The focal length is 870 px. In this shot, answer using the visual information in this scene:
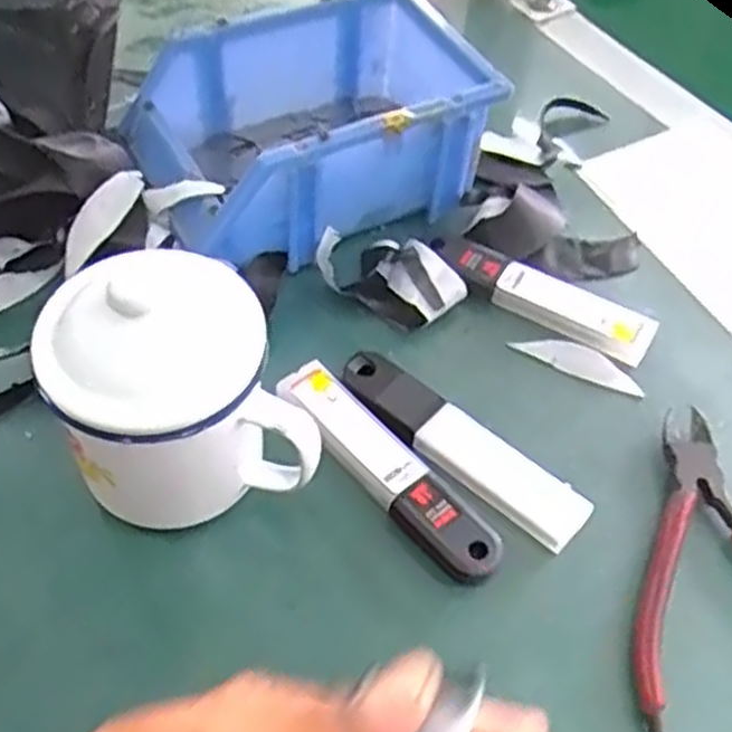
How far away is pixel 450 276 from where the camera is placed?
44.8cm

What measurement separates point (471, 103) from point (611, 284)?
12.2 cm

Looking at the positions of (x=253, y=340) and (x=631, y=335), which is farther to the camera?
(x=631, y=335)

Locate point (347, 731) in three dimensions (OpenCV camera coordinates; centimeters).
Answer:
(-0.5, 8.9, 20.8)

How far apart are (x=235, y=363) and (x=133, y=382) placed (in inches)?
1.44

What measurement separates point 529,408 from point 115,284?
0.693 feet

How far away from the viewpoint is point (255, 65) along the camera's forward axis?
0.503 metres

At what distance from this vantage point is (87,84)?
1.569 ft

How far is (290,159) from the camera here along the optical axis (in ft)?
1.328

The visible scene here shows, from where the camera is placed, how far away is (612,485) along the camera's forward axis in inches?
15.40

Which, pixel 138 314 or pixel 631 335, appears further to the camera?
pixel 631 335

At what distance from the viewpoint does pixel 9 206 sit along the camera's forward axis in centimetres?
42.1

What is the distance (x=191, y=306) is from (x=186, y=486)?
73 millimetres

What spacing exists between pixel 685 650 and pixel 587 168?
1.007 feet

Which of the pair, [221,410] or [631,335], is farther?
[631,335]

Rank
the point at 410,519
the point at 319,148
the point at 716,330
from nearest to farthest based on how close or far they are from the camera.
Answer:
1. the point at 410,519
2. the point at 319,148
3. the point at 716,330

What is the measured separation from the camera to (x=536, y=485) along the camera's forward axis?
1.276ft

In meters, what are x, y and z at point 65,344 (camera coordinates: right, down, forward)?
(-0.107, -0.008, 0.306)

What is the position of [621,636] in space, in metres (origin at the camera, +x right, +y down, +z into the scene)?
(0.103, 0.109, 0.349)

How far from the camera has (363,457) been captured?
0.379 meters

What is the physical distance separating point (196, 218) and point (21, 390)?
0.118 m

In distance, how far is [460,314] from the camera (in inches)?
17.79

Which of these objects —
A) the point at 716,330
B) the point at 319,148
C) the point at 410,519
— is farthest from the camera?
the point at 716,330
